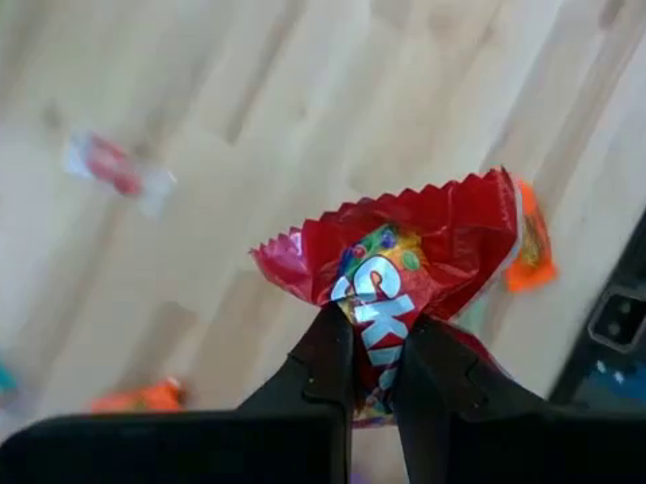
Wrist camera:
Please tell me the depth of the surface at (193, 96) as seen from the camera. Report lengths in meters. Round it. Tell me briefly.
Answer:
Looks like 0.33 metres.
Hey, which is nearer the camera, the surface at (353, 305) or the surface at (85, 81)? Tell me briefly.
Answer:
the surface at (353, 305)
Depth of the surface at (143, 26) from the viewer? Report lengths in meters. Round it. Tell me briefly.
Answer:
The camera is 0.32 metres from the surface at (143, 26).
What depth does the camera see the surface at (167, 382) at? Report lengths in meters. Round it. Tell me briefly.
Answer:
The depth is 0.34 metres.
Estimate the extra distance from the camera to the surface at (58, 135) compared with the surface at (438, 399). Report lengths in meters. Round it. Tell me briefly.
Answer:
Around 0.25 metres deeper.
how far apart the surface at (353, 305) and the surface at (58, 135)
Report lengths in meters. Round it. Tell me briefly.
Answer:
approx 0.32 metres
